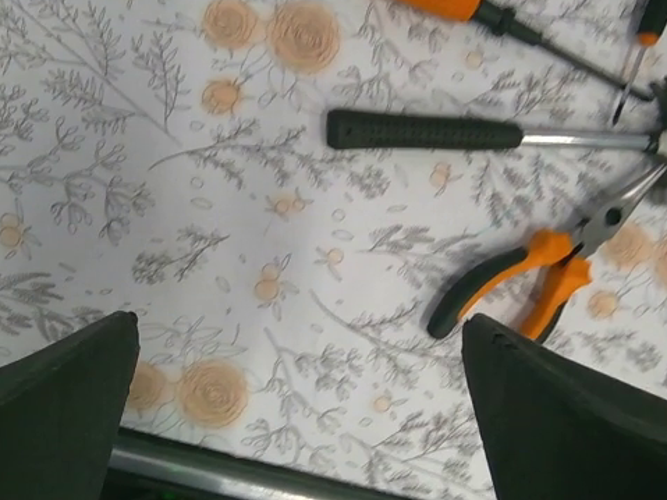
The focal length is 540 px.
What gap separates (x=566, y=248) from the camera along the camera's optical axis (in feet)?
0.985

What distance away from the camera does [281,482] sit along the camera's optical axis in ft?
0.992

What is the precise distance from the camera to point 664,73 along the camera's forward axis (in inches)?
12.73

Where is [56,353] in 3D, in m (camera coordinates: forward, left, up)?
(0.107, 0.057, -0.021)

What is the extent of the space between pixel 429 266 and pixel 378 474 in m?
0.123

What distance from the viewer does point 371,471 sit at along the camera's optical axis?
0.311 metres

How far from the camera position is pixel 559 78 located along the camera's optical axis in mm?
314

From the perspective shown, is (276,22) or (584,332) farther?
(584,332)

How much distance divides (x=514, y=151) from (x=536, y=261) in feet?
0.211

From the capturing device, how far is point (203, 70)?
0.285 metres

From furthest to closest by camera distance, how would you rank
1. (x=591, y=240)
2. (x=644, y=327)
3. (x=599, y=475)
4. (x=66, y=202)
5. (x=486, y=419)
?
(x=644, y=327), (x=591, y=240), (x=66, y=202), (x=486, y=419), (x=599, y=475)

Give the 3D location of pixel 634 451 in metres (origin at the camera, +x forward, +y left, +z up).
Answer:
(0.073, -0.040, -0.027)

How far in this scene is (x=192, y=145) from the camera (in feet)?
0.941

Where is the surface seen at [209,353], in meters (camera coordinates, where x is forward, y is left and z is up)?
(0.294, 0.068, -0.057)

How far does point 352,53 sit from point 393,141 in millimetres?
54

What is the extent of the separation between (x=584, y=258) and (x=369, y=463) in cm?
16.8

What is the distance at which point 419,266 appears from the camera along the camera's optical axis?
309 mm

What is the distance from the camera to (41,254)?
0.278 m

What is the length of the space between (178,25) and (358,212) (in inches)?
5.42

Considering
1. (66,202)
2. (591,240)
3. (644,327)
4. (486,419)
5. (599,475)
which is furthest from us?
(644,327)

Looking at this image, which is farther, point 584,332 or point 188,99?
point 584,332

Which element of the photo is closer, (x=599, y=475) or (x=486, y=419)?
(x=599, y=475)

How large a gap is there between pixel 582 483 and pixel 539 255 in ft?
0.744
